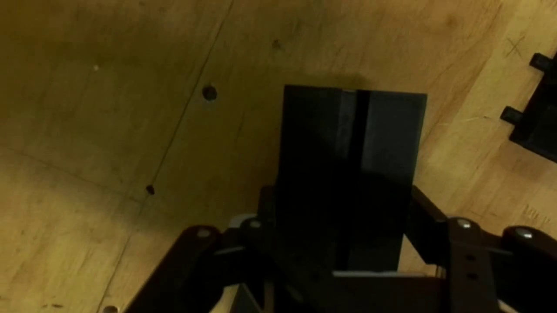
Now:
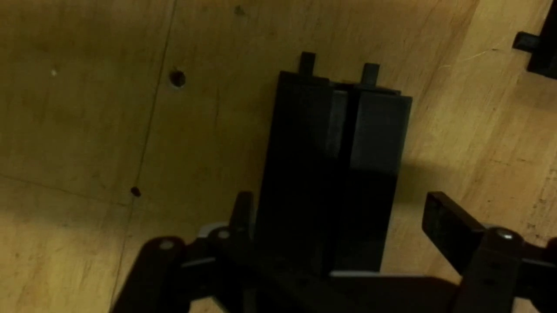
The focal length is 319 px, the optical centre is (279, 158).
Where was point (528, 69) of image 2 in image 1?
[510, 139]
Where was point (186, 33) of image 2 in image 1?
[226, 56]
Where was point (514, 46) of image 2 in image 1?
[501, 117]
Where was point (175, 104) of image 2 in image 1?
[203, 116]
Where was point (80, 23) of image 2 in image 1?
[130, 30]
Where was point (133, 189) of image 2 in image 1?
[148, 187]
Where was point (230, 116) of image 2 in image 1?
[251, 135]
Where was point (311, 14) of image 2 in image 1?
[339, 59]
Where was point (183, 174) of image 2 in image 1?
[198, 181]
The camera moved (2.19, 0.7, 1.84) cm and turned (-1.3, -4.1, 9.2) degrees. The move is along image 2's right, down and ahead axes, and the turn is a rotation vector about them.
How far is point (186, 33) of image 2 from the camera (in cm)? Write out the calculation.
Match in image 1: (226, 56)
Lens distortion: small
Without the rotation = (226, 56) rotated by (1.3, 4.1, -9.2) degrees = (233, 57)
Parallax in x = 233 - 186 = 47 px
Pixels from centre = 233 - 279 = -46 px
Depth = (focal length · move right - pixels from centre · move ahead) / parallax = (319 · 2.19 - (-46) · 1.84) / 47 = (698.61 - (-84.64)) / 47 = 783.25 / 47 = 16.7 cm
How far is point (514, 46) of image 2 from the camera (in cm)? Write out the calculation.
Match in image 1: (501, 117)
Lens distortion: small
Without the rotation = (501, 117) rotated by (1.3, 4.1, -9.2) degrees = (527, 68)
Parallax in y = 68 - 46 = 22 px
Pixels from centre = 68 - 158 = -90 px
Depth = (focal length · move down - pixels from centre · move ahead) / parallax = (319 · 0.7 - (-90) · 1.84) / 22 = (223.3 - (-165.6)) / 22 = 388.9 / 22 = 17.7 cm
